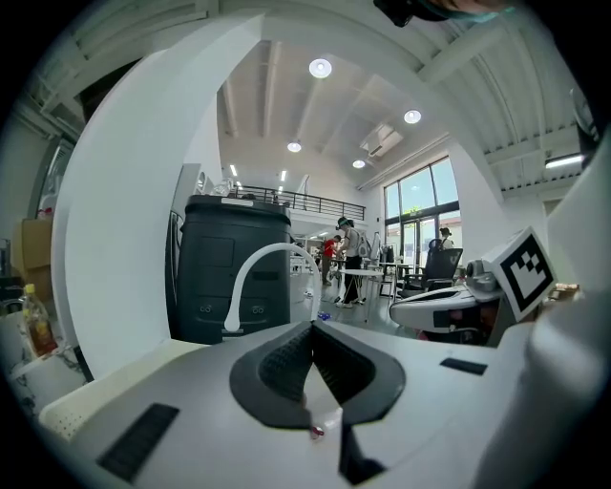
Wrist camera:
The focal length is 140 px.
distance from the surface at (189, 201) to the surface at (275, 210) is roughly 36.6 centimetres
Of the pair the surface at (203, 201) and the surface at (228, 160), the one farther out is the surface at (228, 160).
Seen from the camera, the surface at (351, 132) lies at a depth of 425.0 centimetres.
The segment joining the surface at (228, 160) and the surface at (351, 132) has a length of 480.7 centimetres.
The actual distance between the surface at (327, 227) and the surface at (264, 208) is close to 572.6 centimetres.
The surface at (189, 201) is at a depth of 47.4 centimetres.
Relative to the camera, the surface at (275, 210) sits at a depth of 60.9 centimetres.
